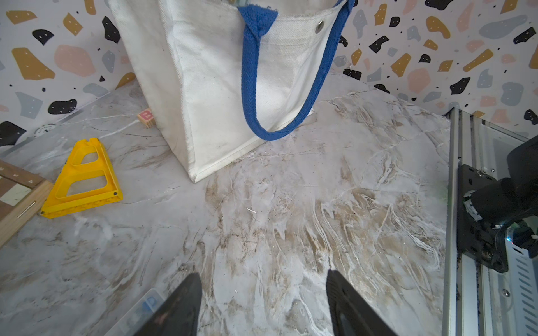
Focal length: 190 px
| TCP aim correction toward the small wooden letter block at [146, 118] | left by 9 in, up by 1 in |
| approach-axis distance from fingertips to the small wooden letter block at [146, 118] | 12 in |
